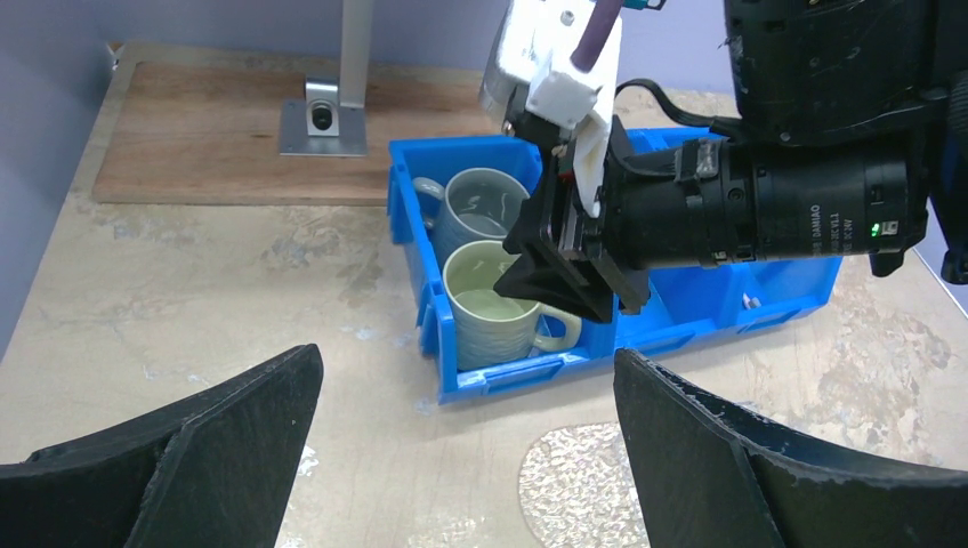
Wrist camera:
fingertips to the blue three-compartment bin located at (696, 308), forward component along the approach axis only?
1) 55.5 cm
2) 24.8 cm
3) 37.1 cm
2
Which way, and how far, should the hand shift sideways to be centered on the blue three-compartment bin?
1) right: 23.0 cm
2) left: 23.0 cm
1
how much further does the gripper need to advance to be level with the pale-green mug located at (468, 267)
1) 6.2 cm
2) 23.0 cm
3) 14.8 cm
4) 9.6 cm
2
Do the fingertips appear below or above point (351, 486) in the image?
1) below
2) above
2
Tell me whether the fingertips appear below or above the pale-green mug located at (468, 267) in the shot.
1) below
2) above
1
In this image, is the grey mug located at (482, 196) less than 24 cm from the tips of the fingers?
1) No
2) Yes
1
